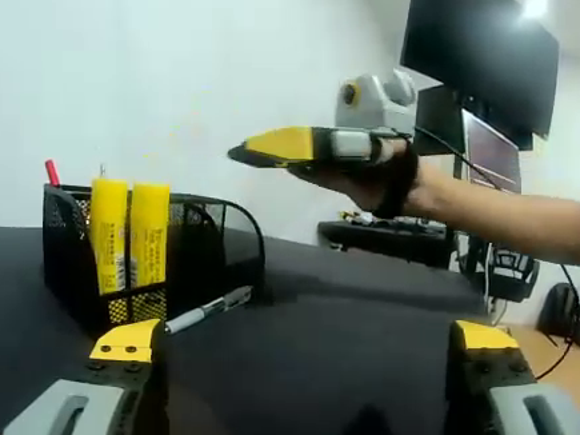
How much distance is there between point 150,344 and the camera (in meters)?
0.09

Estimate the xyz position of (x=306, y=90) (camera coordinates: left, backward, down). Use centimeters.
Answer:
(-6.4, -110.6, -53.7)

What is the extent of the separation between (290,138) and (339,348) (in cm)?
17.0

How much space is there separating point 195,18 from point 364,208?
2.311 feet

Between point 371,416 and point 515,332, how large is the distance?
2.48 metres

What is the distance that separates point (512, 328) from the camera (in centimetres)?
170.0

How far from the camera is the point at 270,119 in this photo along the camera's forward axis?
0.96 m

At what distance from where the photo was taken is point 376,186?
0.910 feet

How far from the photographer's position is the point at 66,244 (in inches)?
6.83

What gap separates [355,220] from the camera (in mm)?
1483

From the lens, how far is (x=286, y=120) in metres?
1.03

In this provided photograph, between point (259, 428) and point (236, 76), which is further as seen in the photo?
point (236, 76)

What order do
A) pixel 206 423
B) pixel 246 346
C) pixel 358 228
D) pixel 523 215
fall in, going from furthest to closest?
1. pixel 358 228
2. pixel 523 215
3. pixel 246 346
4. pixel 206 423

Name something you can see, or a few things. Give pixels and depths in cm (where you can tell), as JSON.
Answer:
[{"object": "holder", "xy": [204, 260]}, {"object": "worktop", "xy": [311, 322], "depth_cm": 25.8}]

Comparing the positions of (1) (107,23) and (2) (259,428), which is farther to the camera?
(1) (107,23)

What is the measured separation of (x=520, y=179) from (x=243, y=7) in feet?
3.39

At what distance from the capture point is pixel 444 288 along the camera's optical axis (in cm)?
39.1

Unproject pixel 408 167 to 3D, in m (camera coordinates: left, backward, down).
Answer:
(-0.119, -0.262, -0.049)
